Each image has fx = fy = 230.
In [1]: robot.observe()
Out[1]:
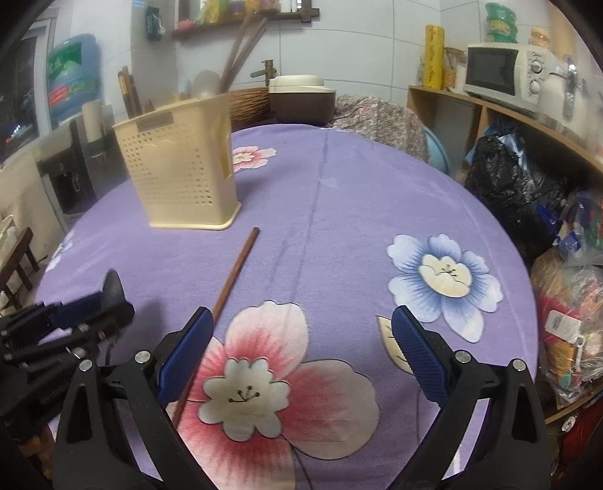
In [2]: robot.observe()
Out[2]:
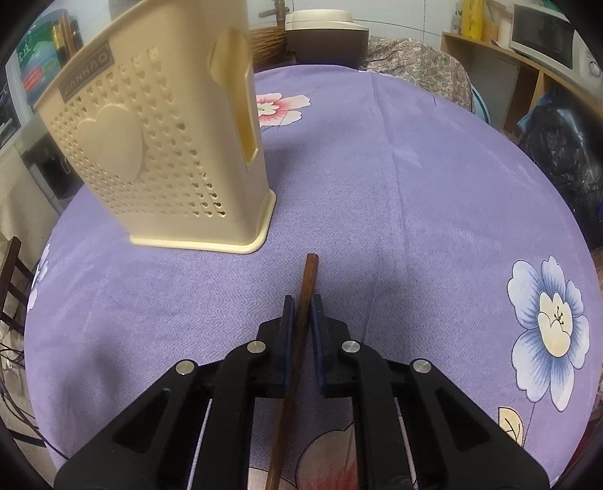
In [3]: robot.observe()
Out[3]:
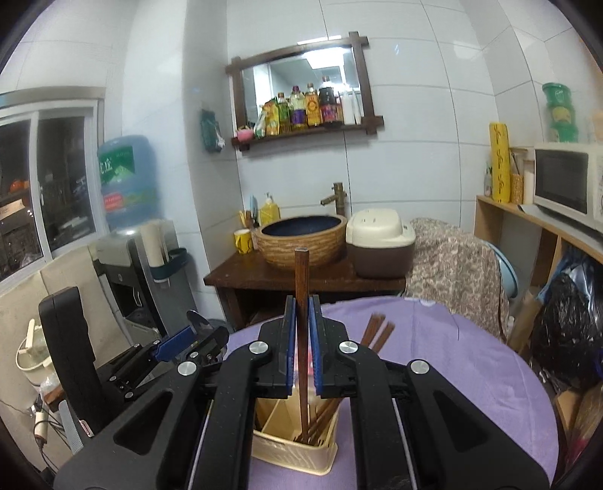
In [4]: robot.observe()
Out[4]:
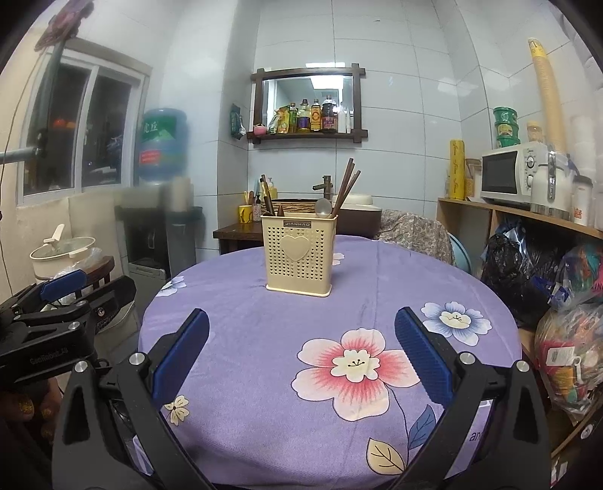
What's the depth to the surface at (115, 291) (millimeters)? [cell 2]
About 139mm.
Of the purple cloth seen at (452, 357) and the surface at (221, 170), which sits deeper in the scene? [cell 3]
The surface at (221, 170).
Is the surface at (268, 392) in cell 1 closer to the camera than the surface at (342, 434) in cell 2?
No.
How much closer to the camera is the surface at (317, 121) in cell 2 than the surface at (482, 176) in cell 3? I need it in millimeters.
629mm.
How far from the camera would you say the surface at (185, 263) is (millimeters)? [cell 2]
About 151mm.
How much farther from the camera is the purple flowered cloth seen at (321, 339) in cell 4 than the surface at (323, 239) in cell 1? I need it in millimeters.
61mm.
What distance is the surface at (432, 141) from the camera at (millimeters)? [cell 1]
About 840mm.
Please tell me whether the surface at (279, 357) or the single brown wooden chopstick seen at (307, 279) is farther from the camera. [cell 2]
The single brown wooden chopstick seen at (307, 279).
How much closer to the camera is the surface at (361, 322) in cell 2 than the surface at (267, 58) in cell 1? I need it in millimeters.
770mm.
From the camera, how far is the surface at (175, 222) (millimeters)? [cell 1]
About 270mm.
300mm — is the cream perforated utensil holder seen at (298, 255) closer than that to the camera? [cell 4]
No.
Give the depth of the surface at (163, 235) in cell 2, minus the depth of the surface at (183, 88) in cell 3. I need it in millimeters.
-566mm.
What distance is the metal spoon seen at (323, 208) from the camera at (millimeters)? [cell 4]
About 458mm.
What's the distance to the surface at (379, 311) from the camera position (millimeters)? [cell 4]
About 384mm.
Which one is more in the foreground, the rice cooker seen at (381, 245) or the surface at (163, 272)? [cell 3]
The rice cooker seen at (381, 245).
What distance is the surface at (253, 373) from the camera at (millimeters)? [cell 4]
About 241mm.
